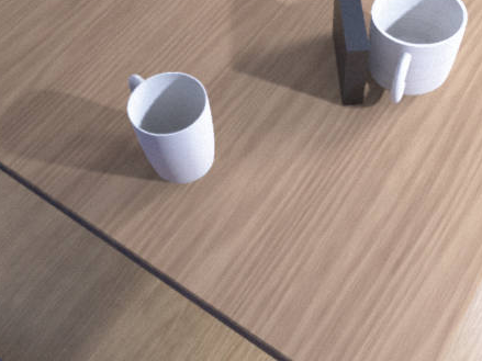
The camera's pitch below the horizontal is 59 degrees.
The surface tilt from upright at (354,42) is 90 degrees.
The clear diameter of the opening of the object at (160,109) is 2.8 in.
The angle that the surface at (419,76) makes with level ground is 87 degrees.
